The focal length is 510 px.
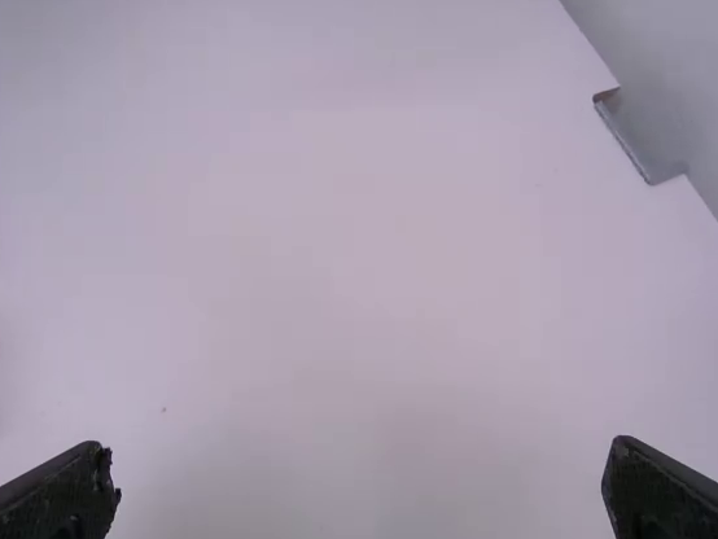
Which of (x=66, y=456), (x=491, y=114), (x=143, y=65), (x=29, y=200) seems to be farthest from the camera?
(x=491, y=114)

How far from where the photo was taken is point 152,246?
0.204 meters

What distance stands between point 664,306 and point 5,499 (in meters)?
0.281

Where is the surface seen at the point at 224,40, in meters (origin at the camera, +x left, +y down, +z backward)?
(0.066, -0.113, -0.252)

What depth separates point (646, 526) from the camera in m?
0.081

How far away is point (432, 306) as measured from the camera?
225mm

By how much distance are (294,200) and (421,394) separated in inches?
3.96

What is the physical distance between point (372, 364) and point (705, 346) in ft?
0.584

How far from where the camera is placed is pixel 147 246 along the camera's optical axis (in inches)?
7.99

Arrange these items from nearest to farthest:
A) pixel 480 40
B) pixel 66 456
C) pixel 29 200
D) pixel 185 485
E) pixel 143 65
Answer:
pixel 66 456 → pixel 185 485 → pixel 29 200 → pixel 143 65 → pixel 480 40

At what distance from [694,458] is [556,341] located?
0.269ft

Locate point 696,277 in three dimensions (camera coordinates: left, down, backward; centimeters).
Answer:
(-18.3, 0.5, -27.4)

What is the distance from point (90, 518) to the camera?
86mm

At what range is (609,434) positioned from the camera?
0.223m

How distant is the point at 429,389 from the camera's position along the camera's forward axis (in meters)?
0.210

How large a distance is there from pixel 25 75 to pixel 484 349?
0.232 meters

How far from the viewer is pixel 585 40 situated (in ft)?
1.077

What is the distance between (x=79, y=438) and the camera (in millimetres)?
171

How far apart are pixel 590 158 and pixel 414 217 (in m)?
0.120

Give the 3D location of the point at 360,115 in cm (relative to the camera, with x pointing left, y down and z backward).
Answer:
(-0.1, -7.7, -25.6)

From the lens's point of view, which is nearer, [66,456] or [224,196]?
[66,456]

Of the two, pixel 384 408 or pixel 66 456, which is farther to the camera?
pixel 384 408

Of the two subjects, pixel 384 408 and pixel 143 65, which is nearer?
pixel 384 408
